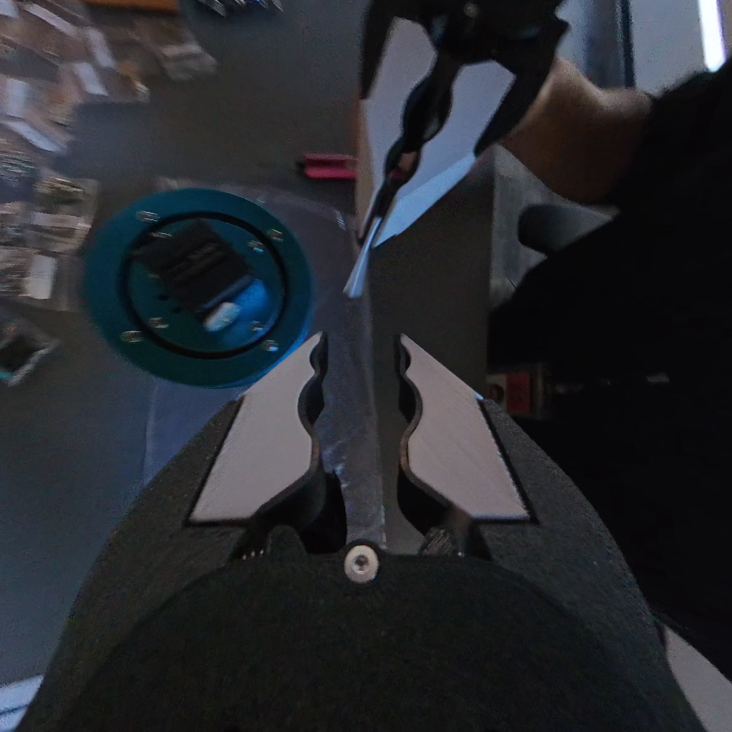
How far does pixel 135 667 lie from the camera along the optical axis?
4.1cm

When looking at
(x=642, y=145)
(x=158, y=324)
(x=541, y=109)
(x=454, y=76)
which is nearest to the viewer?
(x=454, y=76)

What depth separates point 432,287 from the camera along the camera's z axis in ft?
0.988

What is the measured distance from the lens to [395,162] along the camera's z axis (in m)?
0.158

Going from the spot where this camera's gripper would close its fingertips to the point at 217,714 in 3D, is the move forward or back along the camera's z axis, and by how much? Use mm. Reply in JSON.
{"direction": "back", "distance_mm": 115}

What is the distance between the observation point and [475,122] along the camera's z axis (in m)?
0.145

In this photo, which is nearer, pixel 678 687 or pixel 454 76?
pixel 678 687

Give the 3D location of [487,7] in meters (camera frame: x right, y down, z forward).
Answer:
(0.055, -0.163, 0.139)

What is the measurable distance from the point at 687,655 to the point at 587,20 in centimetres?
266.8

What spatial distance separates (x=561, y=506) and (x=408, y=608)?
4.0 centimetres

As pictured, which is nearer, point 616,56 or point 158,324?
point 158,324

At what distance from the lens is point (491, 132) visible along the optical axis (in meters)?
0.145

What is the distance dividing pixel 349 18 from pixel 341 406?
15.79 inches

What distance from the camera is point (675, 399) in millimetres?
240

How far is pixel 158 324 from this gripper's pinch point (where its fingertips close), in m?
0.116

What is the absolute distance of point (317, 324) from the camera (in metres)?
0.267

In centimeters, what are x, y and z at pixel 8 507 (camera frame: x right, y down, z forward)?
(-23.2, 9.2, 20.0)

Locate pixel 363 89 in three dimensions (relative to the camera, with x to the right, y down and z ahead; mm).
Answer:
(-1, -130, 145)

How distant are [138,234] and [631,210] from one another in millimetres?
426

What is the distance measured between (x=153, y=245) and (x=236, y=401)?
0.371 ft

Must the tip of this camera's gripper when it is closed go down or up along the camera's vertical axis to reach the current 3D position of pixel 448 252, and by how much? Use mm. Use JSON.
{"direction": "up", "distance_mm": 101}

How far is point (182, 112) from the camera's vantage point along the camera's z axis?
0.863 ft

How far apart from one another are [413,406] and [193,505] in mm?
67

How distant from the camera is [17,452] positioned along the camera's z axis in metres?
0.205

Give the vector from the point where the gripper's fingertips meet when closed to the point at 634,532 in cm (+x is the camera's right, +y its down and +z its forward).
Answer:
(22.6, 15.4, 10.6)

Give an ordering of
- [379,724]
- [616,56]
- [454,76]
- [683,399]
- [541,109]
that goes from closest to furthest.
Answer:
[379,724]
[454,76]
[683,399]
[541,109]
[616,56]

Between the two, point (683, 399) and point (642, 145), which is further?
point (642, 145)
